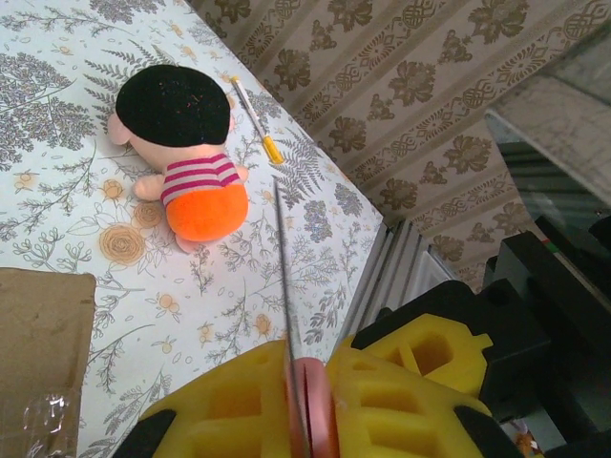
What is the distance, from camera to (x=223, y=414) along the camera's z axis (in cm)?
7.0

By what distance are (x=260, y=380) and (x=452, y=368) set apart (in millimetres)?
53

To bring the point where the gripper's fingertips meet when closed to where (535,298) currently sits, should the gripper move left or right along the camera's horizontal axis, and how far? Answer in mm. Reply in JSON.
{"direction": "right", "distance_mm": 62}

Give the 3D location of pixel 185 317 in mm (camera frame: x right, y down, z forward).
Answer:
(-116, 83, 351)

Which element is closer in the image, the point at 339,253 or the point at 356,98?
the point at 339,253

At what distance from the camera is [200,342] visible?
34.9 cm

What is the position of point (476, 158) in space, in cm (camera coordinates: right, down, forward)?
(26.2, -11.0, 57.7)

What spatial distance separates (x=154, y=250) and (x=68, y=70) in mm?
207

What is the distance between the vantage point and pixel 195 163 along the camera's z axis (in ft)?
1.135

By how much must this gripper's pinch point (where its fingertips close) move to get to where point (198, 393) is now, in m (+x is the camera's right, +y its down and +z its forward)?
(-0.022, -0.004, -0.025)

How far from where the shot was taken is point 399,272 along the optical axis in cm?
60.9

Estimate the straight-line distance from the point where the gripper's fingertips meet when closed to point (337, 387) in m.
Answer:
0.024

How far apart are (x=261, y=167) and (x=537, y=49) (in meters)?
0.386

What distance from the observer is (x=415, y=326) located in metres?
0.107

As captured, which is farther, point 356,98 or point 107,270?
point 356,98

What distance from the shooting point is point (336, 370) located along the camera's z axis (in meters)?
0.077

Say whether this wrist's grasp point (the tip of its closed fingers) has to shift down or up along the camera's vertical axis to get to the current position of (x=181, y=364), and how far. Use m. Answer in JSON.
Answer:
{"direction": "down", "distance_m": 0.087}

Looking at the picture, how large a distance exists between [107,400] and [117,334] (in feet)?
0.165

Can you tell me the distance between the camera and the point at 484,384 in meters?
0.101

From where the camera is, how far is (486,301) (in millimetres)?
106

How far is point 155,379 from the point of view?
311 mm

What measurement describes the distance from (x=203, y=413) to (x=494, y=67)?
569 millimetres

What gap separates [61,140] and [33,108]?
0.121 feet

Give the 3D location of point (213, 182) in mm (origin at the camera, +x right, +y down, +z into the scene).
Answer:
(-88, -43, 345)

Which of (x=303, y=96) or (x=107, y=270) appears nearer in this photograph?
(x=107, y=270)

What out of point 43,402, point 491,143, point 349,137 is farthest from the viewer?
point 349,137

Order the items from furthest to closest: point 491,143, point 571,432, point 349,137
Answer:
point 349,137
point 491,143
point 571,432
